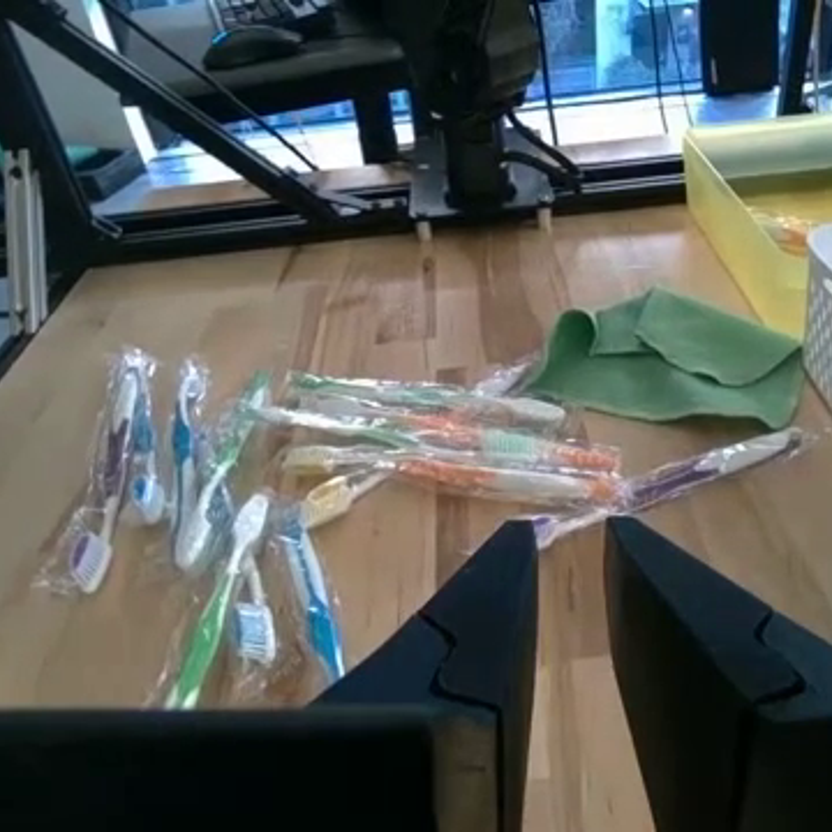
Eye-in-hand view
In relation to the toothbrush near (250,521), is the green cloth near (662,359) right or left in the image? Right
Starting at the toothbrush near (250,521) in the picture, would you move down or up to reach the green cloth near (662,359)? Up
